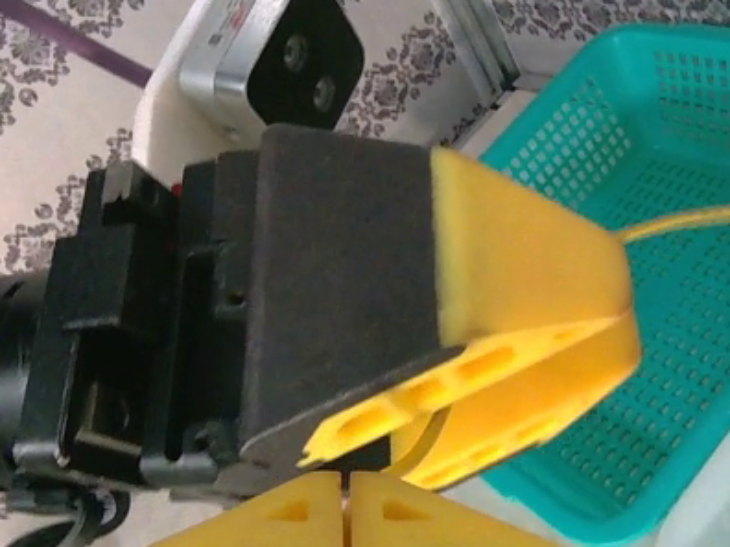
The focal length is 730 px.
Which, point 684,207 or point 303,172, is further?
point 684,207

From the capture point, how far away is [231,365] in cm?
13.0

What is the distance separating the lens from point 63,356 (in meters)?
0.123

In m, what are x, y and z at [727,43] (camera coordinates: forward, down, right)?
(0.509, -0.162, 0.255)

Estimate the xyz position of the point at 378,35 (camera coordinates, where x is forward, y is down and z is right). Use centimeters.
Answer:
(73.7, -24.5, 1.4)

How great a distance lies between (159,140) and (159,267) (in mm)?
46

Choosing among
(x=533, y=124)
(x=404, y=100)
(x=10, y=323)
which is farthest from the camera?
(x=404, y=100)

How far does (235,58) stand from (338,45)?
0.120 ft

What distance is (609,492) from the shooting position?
463 millimetres

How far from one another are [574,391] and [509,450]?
2.3 centimetres

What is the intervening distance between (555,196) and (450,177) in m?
0.501

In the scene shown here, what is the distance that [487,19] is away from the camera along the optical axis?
2.540 ft

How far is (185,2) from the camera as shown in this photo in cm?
61.3

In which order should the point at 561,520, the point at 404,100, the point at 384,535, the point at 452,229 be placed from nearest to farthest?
the point at 384,535
the point at 452,229
the point at 561,520
the point at 404,100

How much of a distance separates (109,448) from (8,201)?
0.536 m

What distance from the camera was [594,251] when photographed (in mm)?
123

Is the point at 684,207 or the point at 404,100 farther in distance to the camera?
the point at 404,100

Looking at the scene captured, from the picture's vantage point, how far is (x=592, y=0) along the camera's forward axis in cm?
65.2

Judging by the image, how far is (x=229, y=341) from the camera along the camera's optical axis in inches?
5.18

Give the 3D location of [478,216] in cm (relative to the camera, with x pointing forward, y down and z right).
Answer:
(11.4, -0.9, 1.8)

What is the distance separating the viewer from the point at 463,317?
0.106m

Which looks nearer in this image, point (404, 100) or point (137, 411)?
point (137, 411)

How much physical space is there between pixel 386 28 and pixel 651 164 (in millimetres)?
302
